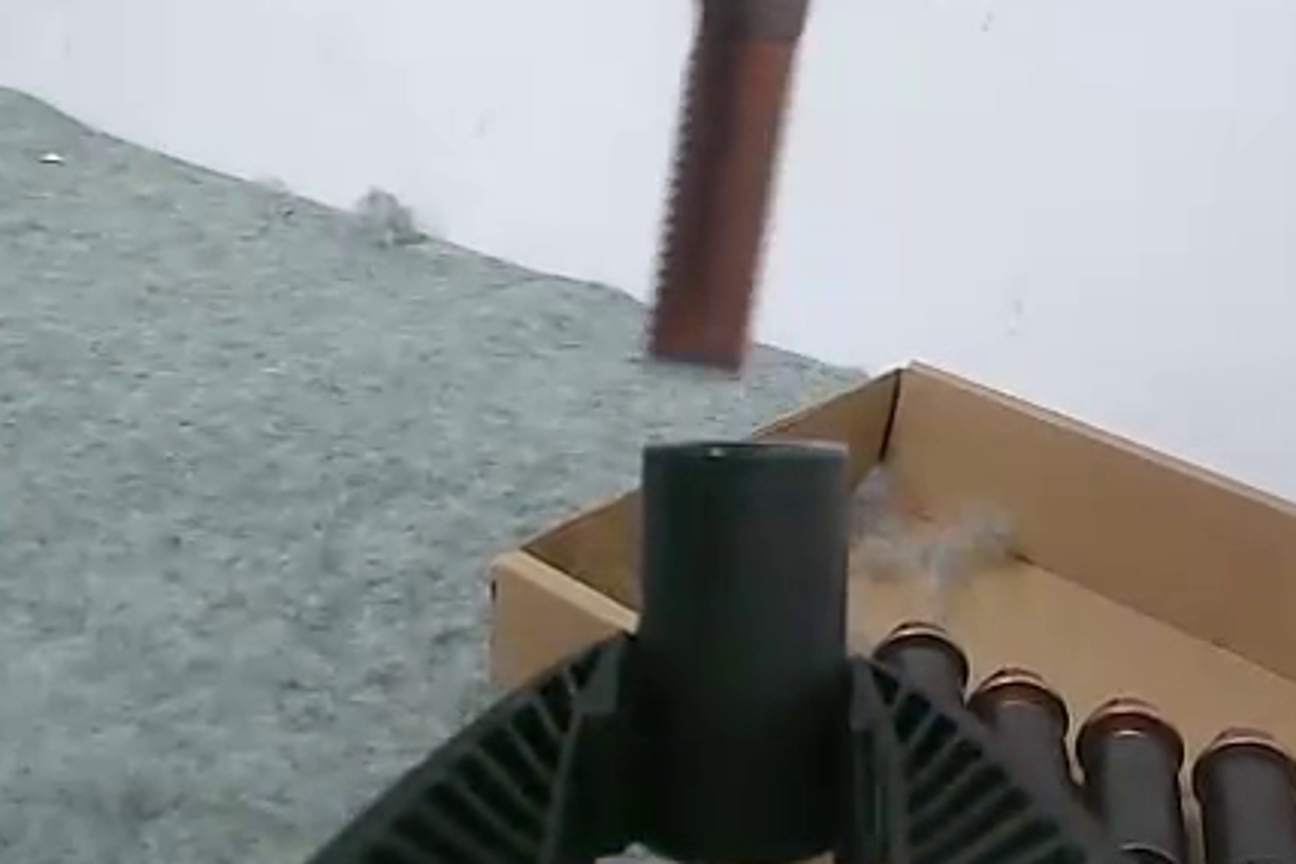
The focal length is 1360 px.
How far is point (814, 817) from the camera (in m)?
0.124
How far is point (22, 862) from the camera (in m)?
0.216
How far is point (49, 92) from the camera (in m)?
0.675
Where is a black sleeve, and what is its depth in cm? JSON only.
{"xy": [744, 584], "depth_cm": 12.5}
